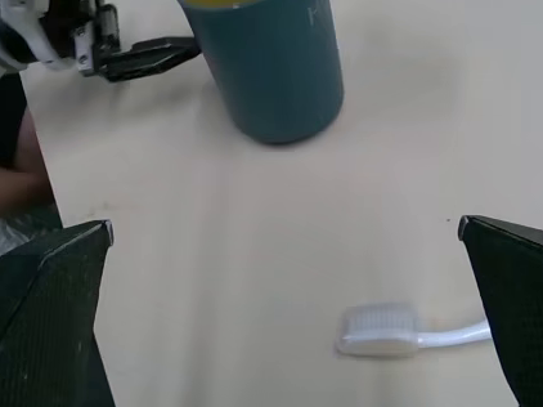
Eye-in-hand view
What is the distance between the camera and pixel x=58, y=34? Give it in centimetres. Just the number. 33.9
How much farther into the scene does pixel x=278, y=155 lie than pixel x=515, y=335? Give it in centimetres. Just the number. 23.5
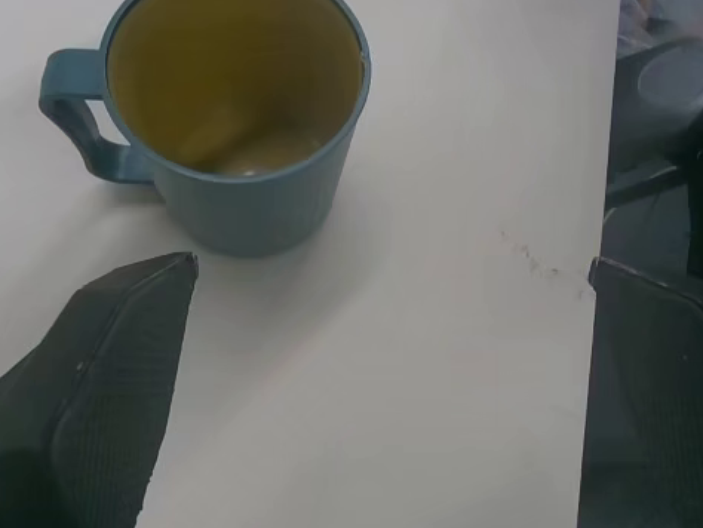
What is the distance between the camera and pixel x=454, y=472? Give it in centimetres. Just the number. 23.2
How much farther into the scene does pixel x=375, y=319 lie than pixel x=94, y=67? Give it in centimetres. Just the number. 6.3
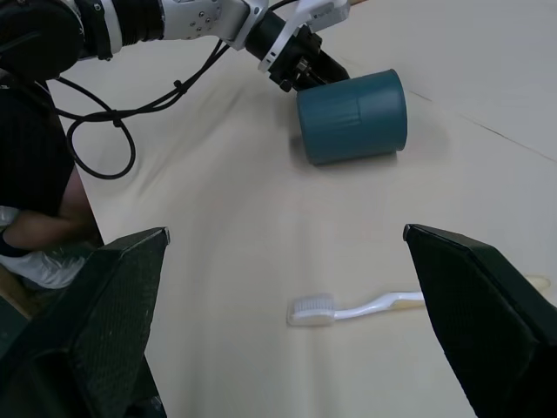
What is the distance between the camera and pixel x=259, y=138? Give it in centimetres. Just the number. 42.1
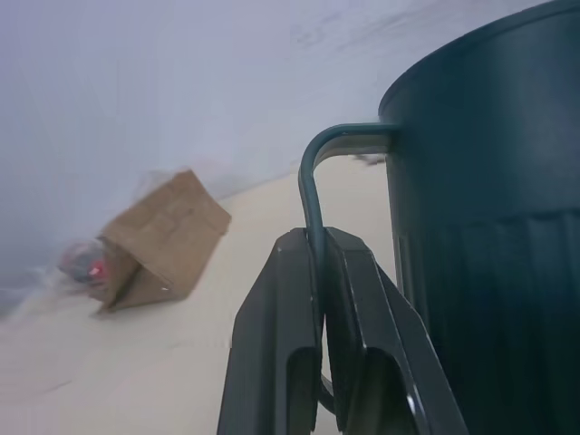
What is the distance between the camera and pixel x=364, y=411? Give it in centimetres. Just the number. 6.4
